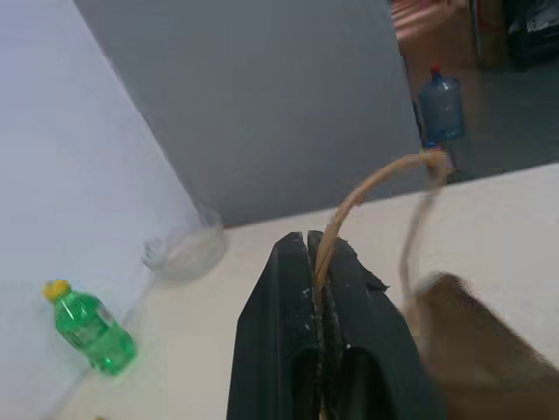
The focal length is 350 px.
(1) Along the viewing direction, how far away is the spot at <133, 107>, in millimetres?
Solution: 707
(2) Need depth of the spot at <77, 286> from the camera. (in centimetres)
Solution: 54.4
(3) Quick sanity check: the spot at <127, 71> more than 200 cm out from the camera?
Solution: no
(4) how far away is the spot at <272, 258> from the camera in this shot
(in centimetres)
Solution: 7.9
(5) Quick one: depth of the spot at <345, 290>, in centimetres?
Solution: 6.7
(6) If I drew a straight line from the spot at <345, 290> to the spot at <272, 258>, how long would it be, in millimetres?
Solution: 19
